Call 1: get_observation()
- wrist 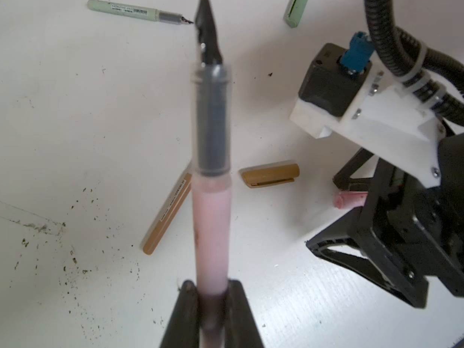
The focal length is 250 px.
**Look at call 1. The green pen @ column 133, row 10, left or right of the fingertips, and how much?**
9.0 cm to the left.

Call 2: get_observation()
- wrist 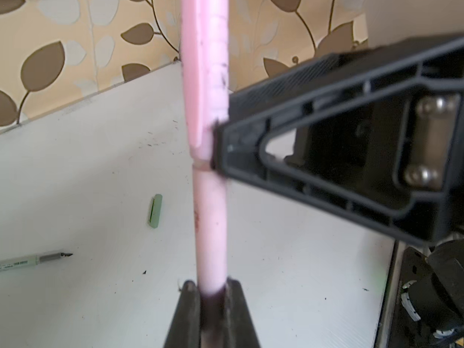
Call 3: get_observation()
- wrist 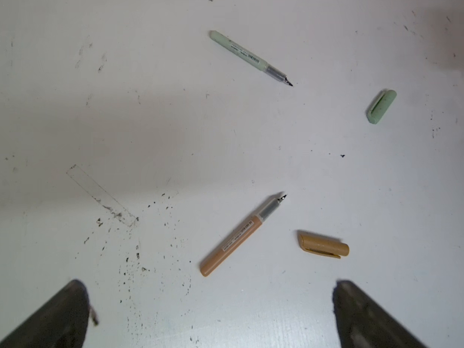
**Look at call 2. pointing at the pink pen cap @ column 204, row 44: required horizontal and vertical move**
0.3 cm to the left; 8.1 cm up.

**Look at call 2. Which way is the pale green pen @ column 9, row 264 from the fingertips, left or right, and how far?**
27.3 cm to the left.

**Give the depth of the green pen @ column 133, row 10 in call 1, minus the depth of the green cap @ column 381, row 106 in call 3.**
-5.3 cm.

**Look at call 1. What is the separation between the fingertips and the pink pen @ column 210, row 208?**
Roughly 4.1 cm.

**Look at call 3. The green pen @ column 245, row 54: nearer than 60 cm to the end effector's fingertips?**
Yes.

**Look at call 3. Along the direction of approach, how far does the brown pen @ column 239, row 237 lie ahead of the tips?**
Roughly 13.7 cm.

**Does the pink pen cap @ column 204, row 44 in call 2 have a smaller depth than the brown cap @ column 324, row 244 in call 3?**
Yes.

